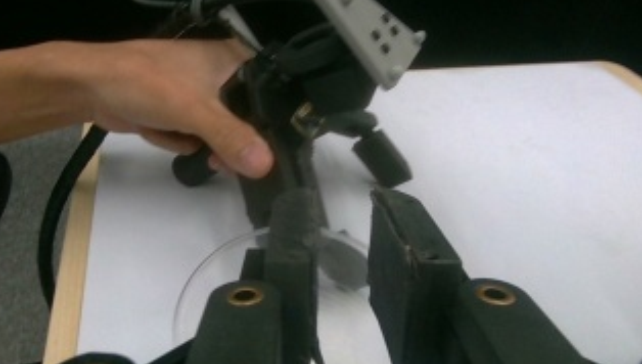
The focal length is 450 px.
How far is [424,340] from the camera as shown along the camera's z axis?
0.079 m

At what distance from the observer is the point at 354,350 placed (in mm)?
218

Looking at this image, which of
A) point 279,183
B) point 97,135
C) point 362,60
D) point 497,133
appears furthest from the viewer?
point 497,133

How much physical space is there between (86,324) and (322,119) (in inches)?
6.22

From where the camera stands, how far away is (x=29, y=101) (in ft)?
0.752

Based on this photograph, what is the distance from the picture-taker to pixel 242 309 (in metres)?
0.067

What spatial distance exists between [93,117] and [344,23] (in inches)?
6.13

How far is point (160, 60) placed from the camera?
0.224m

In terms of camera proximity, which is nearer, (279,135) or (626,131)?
(279,135)

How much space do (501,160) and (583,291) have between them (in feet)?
0.386

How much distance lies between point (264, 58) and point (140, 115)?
70 millimetres

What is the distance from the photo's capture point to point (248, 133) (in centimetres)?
20.3

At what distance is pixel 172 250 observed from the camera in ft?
0.833

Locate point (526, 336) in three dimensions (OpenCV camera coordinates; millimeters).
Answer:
(28, 21, 62)

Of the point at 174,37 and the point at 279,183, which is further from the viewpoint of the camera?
the point at 174,37

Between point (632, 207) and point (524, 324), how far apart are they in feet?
1.053

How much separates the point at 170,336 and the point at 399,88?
0.294m

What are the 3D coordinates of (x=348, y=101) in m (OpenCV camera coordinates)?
(0.013, -0.037, 0.206)

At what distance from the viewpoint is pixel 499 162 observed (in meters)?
0.345

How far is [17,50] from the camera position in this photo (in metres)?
0.224

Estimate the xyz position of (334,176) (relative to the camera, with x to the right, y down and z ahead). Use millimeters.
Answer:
(9, -3, 313)

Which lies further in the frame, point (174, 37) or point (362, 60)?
point (174, 37)

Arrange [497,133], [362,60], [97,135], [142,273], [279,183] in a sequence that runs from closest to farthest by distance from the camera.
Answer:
1. [362,60]
2. [279,183]
3. [142,273]
4. [97,135]
5. [497,133]
